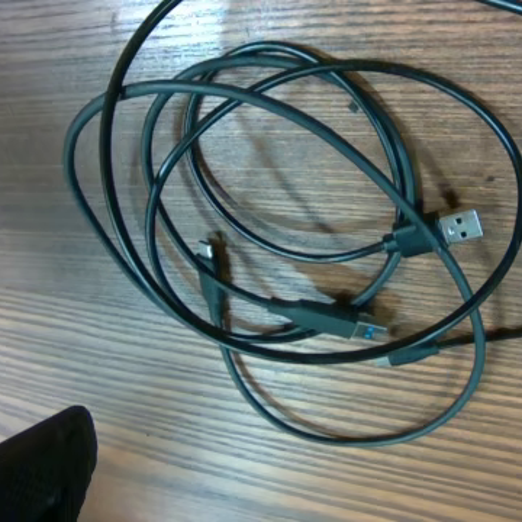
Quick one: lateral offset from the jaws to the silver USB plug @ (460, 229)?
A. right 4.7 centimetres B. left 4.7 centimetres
A.
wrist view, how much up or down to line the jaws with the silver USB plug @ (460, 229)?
up 1.2 centimetres
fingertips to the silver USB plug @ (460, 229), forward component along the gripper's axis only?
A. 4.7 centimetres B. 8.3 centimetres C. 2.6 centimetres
B.
